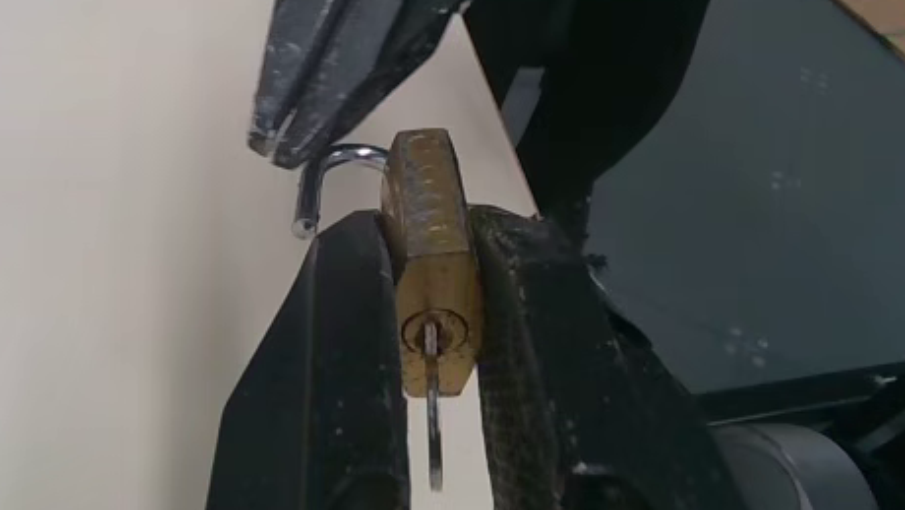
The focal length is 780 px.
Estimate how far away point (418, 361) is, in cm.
8.8
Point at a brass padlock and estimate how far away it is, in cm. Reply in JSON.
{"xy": [429, 260], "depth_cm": 8.5}
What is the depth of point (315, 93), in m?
0.11
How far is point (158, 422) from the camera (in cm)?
23.4
